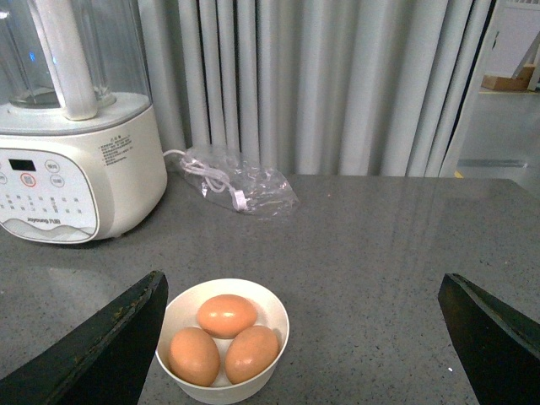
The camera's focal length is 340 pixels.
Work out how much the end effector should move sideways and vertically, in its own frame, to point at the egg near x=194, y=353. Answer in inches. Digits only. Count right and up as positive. -2.8, -6.9
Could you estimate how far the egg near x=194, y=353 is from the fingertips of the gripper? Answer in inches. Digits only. 8.5
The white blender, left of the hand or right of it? left
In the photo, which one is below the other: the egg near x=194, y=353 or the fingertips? the egg near x=194, y=353
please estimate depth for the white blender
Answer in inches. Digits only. 15.4
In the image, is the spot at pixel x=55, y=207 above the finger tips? yes
